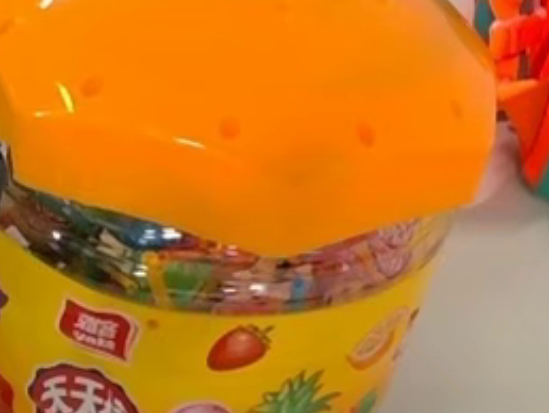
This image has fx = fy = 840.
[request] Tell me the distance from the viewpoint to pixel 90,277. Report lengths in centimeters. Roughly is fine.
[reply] 17 centimeters
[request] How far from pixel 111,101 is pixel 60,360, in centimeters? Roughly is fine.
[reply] 6 centimeters
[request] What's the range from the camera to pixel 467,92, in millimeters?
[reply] 189 millimeters
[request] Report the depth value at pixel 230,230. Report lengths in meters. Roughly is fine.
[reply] 0.15 meters
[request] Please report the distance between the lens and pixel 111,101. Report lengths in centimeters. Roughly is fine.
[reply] 15 centimeters
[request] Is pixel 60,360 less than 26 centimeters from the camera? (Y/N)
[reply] Y
